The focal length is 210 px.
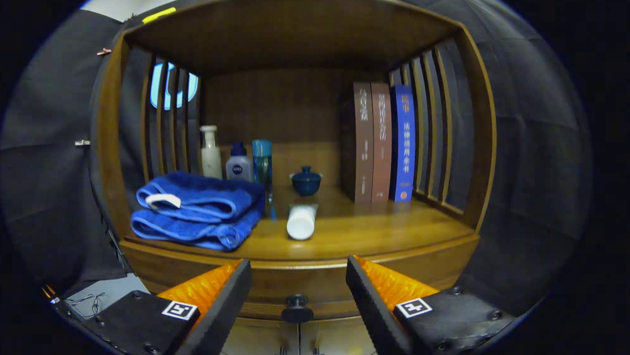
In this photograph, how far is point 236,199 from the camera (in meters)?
0.253

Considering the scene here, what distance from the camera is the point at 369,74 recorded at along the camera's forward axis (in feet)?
1.663

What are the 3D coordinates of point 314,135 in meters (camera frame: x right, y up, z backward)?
(-0.001, 0.129, -0.535)

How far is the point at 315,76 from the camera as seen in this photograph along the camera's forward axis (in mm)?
500

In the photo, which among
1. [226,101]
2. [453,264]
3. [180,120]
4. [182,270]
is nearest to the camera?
[182,270]

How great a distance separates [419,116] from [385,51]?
0.594 feet

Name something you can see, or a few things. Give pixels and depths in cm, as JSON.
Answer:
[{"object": "brown wooden cabinet", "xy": [293, 29], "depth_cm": 26.7}, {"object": "wooden countertop", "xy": [368, 234], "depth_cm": 26.9}]

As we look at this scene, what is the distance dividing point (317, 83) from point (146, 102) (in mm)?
422

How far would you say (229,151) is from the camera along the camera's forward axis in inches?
20.68

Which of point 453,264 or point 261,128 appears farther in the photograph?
point 261,128

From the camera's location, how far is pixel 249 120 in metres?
0.513

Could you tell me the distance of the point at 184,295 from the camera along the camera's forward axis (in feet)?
0.242

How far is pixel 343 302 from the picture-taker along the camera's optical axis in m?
0.209

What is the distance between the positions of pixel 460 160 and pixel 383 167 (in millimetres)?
594

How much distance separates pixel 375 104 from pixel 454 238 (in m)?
0.302

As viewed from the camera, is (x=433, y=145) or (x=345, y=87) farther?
(x=345, y=87)

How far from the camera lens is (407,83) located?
16.22 inches

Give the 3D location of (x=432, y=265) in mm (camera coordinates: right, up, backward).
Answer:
(158, -131, -216)
